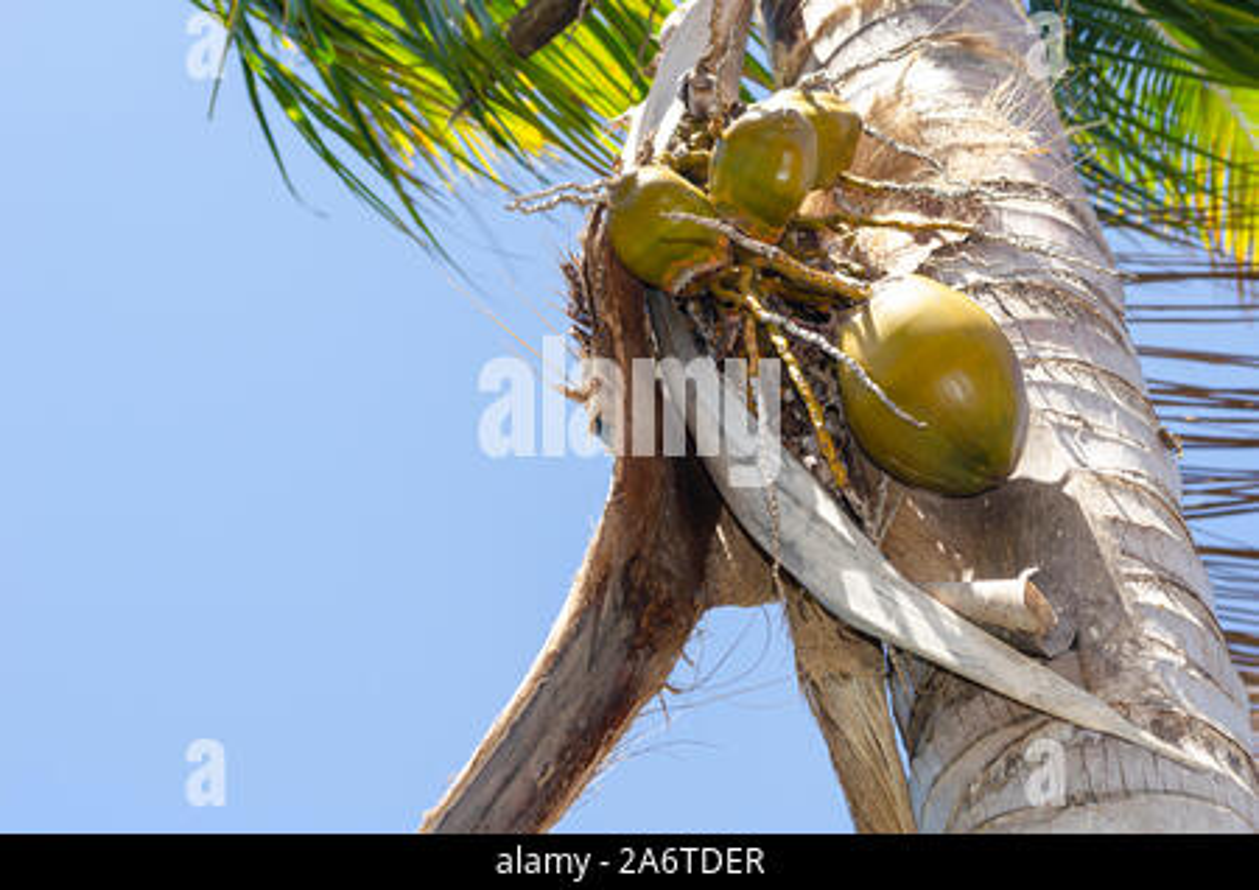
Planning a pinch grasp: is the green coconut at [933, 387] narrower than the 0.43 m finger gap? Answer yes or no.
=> Yes
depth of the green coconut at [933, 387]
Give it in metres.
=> 1.97 m
